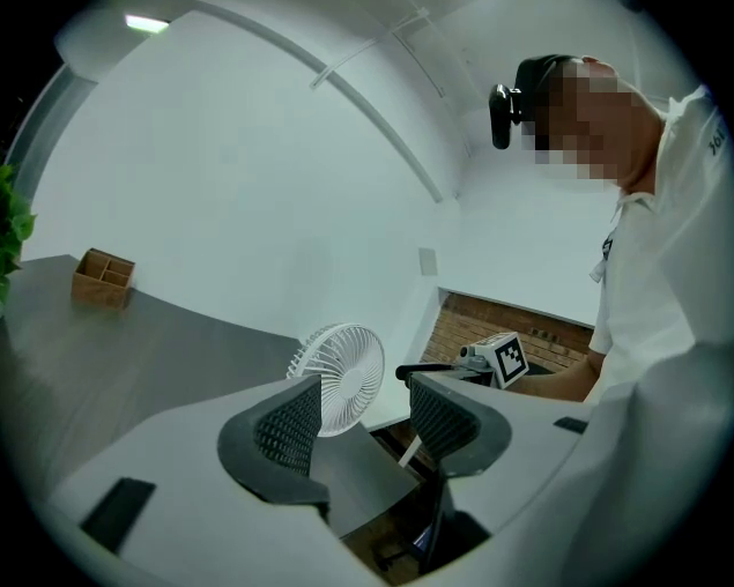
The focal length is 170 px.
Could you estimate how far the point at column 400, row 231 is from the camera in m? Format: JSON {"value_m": 1.165}
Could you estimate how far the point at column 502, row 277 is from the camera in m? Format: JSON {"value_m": 1.050}
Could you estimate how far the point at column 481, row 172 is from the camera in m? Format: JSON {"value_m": 1.346}
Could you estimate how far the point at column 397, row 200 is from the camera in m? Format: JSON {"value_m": 1.085}
